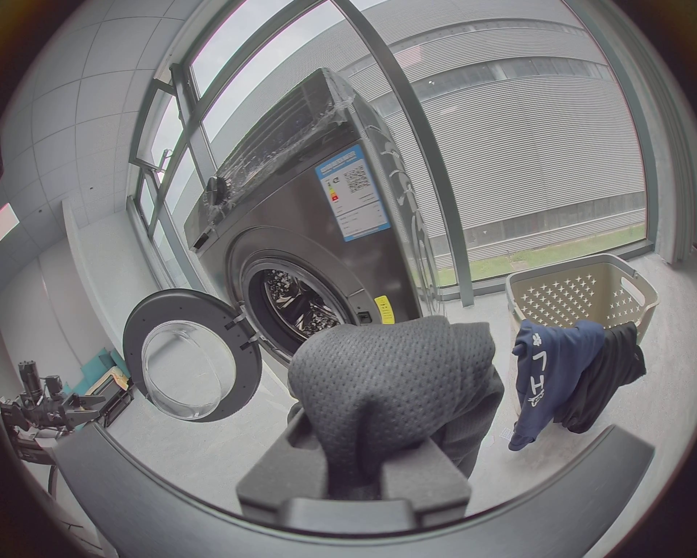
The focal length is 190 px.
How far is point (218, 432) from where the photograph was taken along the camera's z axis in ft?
2.195

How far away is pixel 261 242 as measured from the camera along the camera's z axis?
343 mm

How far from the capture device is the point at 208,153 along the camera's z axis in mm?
1173

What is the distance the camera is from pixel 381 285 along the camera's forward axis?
0.274 meters

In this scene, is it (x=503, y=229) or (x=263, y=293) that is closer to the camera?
(x=263, y=293)

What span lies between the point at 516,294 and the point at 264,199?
24.53 inches

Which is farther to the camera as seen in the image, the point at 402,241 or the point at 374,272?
the point at 374,272

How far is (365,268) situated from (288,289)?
1.800 feet

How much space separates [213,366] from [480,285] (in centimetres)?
118.4

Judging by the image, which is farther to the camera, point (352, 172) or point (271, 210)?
point (271, 210)

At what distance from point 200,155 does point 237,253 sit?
1.555m

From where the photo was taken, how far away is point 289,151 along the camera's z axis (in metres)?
0.219

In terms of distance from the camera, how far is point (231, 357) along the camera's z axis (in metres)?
0.480

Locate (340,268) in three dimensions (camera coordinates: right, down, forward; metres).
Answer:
(-0.015, -0.015, 0.292)

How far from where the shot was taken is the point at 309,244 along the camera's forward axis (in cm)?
29.5

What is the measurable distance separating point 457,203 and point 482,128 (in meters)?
0.395

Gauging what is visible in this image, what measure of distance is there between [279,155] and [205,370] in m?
0.541

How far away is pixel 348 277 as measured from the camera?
0.294 meters

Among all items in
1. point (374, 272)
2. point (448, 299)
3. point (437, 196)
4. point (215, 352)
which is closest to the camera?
point (374, 272)

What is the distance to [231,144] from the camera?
109.8 centimetres

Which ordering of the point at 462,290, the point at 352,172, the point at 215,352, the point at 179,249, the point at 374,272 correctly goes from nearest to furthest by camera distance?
1. the point at 352,172
2. the point at 374,272
3. the point at 215,352
4. the point at 462,290
5. the point at 179,249

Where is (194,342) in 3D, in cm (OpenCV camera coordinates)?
(-40.9, 16.8, 39.2)

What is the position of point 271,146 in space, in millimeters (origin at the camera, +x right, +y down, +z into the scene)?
(-112, -189, 226)
